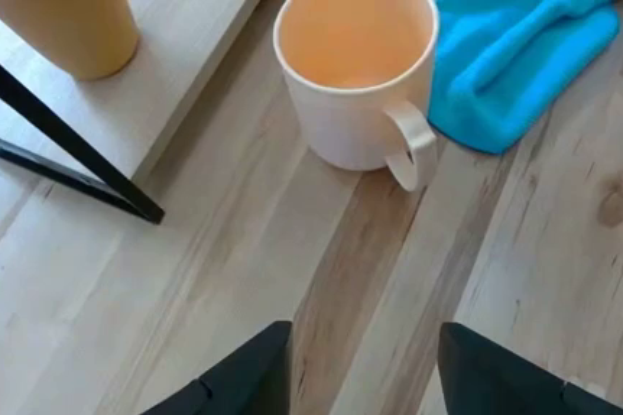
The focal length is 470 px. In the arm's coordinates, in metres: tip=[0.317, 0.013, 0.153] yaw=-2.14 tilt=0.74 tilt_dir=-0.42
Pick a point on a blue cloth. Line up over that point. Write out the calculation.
Blue cloth: at (516, 44)
Where the gripper would land: (390, 407)
Gap right in the image ≈ 0.096 m
Gap up in the image ≈ 0.230 m
Image right, in the arm's axes = (cos(yaw), sin(yaw)) = (cos(-2.14), sin(-2.14)) = (-0.539, -0.842)
Image up, in the arm's axes = (-sin(yaw), cos(yaw)) = (0.842, -0.539)
Move = gap right * image right + gap up * image up = 0.096 * (-0.539, -0.842) + 0.230 * (0.842, -0.539) = (0.142, -0.205) m
Target = tip + move = (0.317, 0.013) + (0.142, -0.205) = (0.459, -0.192) m
Length of the move = sqrt(0.142^2 + (-0.205)^2) = 0.249 m
Lined up before moving (within 0.02 m)? 0.249 >= 0.02, so no
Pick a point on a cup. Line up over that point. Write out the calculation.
Cup: at (351, 44)
Where the gripper would land: (390, 407)
Gap right in the image ≈ -0.011 m
Gap up in the image ≈ 0.215 m
Image right, in the arm's axes = (cos(yaw), sin(yaw)) = (cos(-2.14), sin(-2.14)) = (-0.539, -0.842)
Image up, in the arm's axes = (-sin(yaw), cos(yaw)) = (0.842, -0.539)
Move = gap right * image right + gap up * image up = -0.011 * (-0.539, -0.842) + 0.215 * (0.842, -0.539) = (0.187, -0.107) m
Target = tip + move = (0.317, 0.013) + (0.187, -0.107) = (0.504, -0.094) m
Length of the move = sqrt(0.187^2 + (-0.107)^2) = 0.215 m
Lined up before moving (within 0.02 m)? 0.215 >= 0.02, so no
